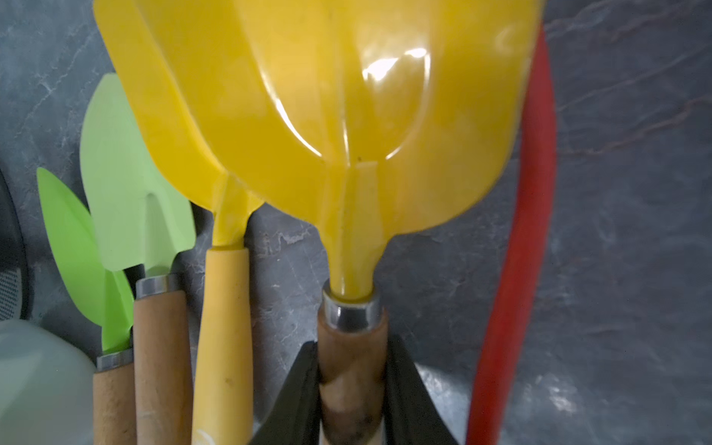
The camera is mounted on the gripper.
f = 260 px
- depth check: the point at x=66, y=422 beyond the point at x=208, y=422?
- Yes
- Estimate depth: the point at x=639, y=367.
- Around 0.077 meters
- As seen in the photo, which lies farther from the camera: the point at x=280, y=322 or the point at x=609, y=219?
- The point at x=280, y=322
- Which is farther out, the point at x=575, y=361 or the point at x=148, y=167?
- The point at x=148, y=167
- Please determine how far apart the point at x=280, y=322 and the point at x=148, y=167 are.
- Around 0.107 meters
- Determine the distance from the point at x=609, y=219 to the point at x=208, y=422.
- Around 0.157 meters
